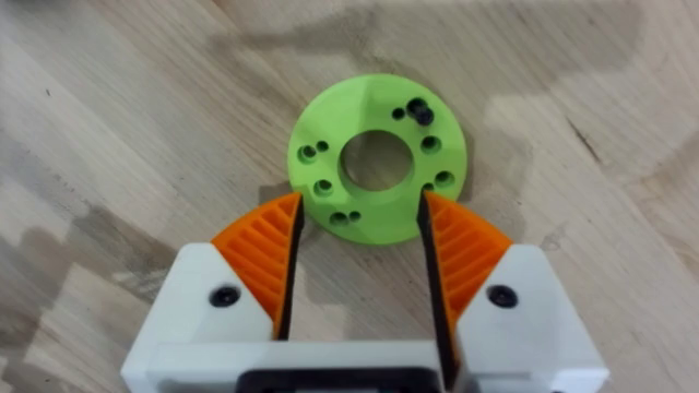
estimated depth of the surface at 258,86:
20.7 centimetres
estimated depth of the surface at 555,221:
21.9 centimetres
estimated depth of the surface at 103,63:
20.9 centimetres
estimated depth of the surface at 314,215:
20.8 centimetres
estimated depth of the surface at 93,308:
25.9 centimetres
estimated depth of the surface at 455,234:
17.6 centimetres
